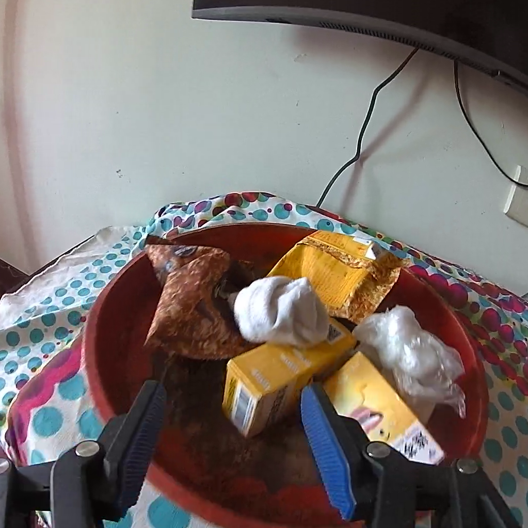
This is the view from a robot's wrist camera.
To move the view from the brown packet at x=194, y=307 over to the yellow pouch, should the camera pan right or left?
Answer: Right
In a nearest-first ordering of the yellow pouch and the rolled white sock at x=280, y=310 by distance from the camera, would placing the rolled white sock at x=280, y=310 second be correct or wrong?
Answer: Wrong
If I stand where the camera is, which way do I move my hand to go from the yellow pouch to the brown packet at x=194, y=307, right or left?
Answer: Left
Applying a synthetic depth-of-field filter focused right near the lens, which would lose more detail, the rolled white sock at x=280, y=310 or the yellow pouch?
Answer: The yellow pouch
